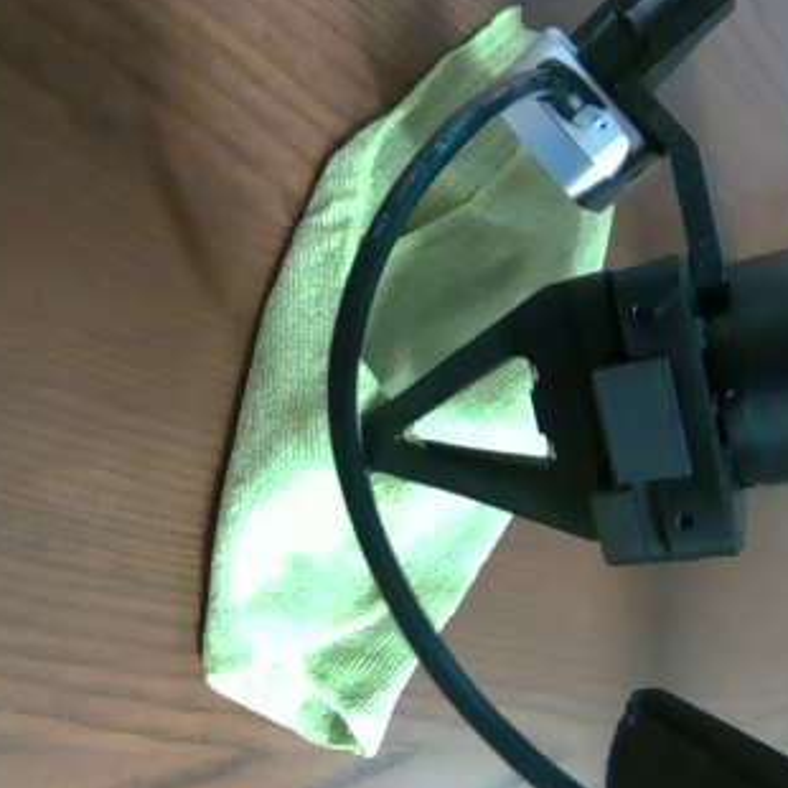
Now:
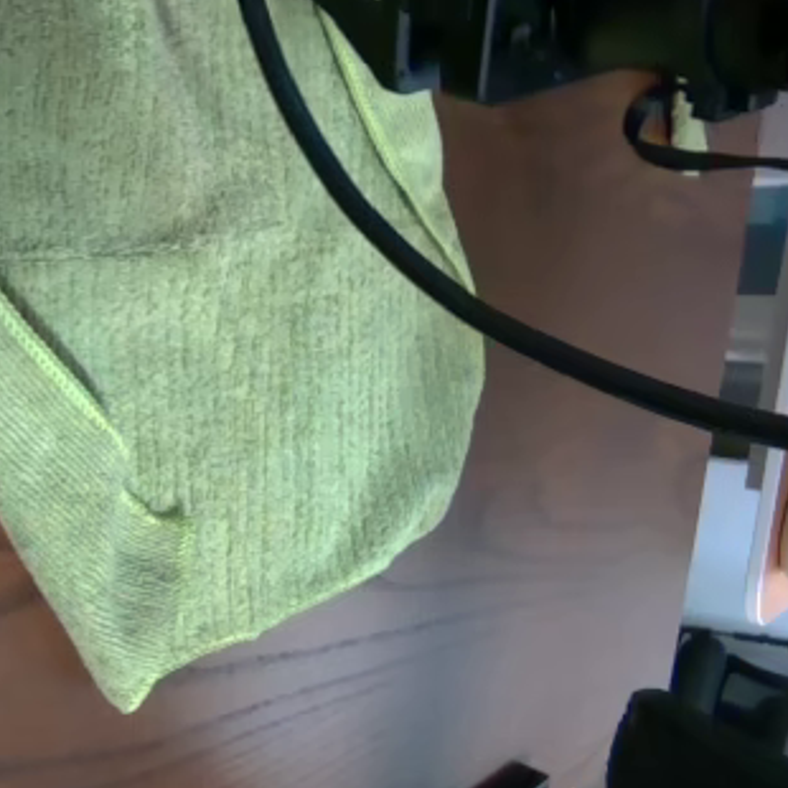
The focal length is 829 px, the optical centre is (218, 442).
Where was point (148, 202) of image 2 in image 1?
hidden
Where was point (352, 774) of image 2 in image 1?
out of view
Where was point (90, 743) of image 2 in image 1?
out of view
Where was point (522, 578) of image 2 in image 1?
out of view
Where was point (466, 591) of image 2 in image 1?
out of view
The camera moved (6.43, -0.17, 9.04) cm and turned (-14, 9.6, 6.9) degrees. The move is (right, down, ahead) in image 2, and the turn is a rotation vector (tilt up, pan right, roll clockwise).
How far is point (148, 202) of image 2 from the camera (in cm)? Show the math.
Match in image 1: hidden, so can't triangulate
Depth by eye: about 26.2 cm
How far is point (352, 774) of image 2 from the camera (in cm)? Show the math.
Match in image 1: out of view, so can't triangulate
Depth by eye: about 41.1 cm
